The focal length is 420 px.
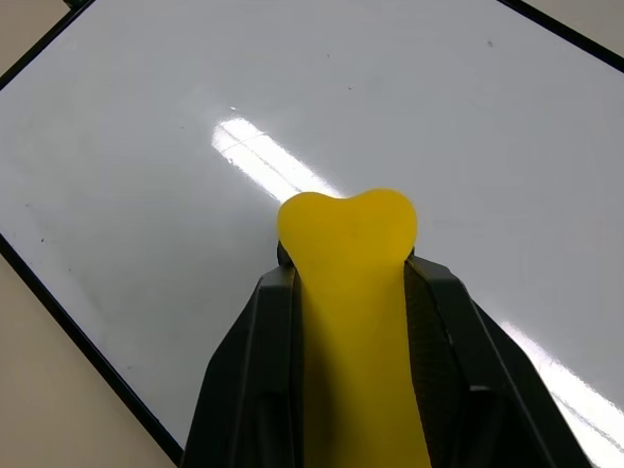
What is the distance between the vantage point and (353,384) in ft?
0.292

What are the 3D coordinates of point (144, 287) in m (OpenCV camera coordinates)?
(-0.055, 0.017, 0.135)

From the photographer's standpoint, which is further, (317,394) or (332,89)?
(332,89)

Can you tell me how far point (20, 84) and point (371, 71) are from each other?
13.8cm

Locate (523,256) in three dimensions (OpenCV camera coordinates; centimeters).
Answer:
(6.6, 0.7, 13.0)

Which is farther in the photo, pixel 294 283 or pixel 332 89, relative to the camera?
pixel 332 89

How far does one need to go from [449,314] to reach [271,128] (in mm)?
102

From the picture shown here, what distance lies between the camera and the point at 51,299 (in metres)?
0.137

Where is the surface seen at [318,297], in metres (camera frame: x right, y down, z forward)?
(0.002, 0.014, 0.093)

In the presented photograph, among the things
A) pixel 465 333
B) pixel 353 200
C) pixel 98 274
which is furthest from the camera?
pixel 98 274

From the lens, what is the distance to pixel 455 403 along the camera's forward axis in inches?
2.52

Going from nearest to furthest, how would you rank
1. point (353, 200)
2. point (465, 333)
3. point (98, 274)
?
point (465, 333) → point (353, 200) → point (98, 274)

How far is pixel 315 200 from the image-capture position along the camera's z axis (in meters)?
0.100

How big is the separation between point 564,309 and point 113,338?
0.460 ft

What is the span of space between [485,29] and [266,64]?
0.082 m

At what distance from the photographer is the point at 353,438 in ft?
0.286

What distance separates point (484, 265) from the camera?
13.1 cm

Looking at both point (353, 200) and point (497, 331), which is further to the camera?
point (353, 200)

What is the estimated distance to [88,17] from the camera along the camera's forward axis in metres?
0.168

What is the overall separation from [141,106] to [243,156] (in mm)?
45

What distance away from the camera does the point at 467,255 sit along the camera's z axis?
133 mm

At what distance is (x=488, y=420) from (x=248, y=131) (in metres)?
0.120

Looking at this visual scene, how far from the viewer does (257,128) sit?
0.150 m
